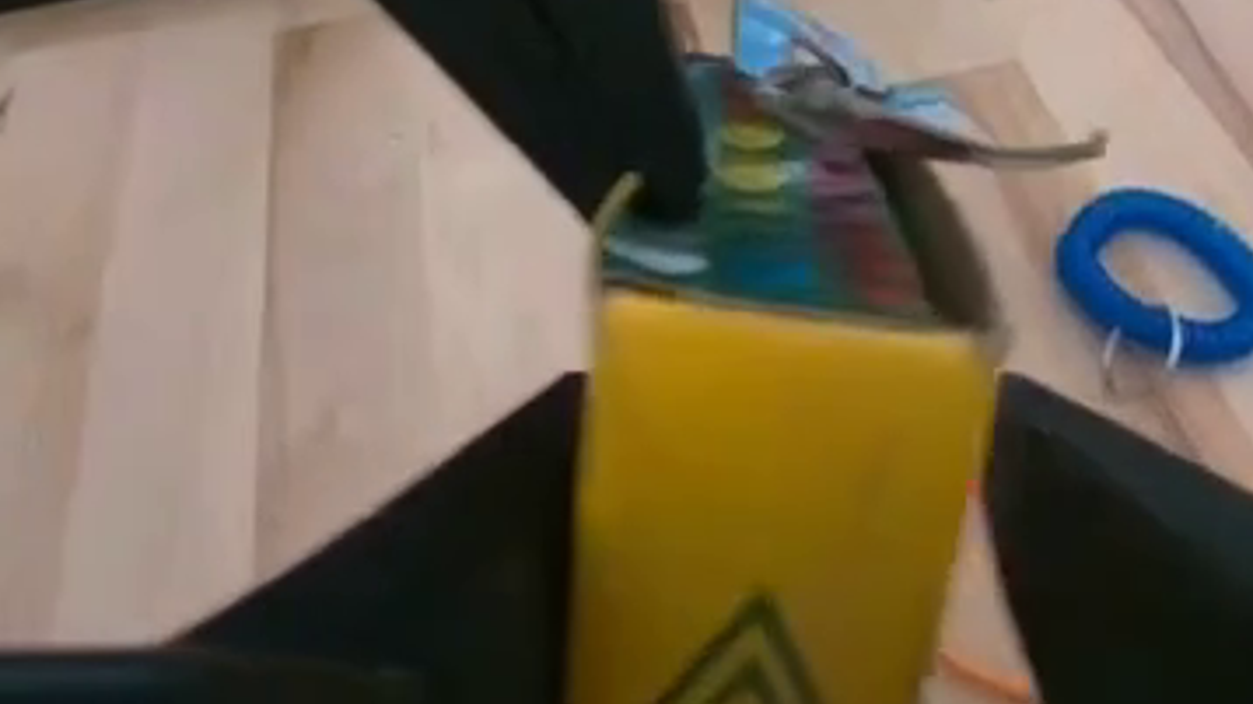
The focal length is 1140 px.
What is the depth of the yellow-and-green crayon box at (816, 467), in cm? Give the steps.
Actual size ≈ 2.8 cm
Endpoints: (581, 446), (968, 482)
Size in the image = √((968 - 581)² + (482 - 446)²) = 389 px
Distance from the camera = focal length · actual size / size in the image = 1140 · 2.8 / 389 = 8.2 cm
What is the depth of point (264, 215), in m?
0.331
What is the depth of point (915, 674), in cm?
8.6
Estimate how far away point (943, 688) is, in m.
0.231
